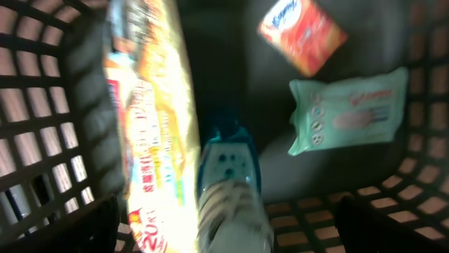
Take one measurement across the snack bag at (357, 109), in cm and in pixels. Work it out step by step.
True size ≈ 12.3 cm
Endpoints: (291, 118), (403, 104)
Size in pixels = √((403 - 291)² + (118 - 104)²) = 113 px
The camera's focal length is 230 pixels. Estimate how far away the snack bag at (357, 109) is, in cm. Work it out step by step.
Distance = focal length × true size / size in pixels = 230 × 12.3 / 113 = 25.0 cm
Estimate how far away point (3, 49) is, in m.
0.168
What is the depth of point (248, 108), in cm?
24.7
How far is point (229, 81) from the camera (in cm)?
24.1
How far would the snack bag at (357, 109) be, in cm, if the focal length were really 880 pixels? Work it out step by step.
Distance = focal length × true size / size in pixels = 880 × 12.3 / 113 = 95.8 cm
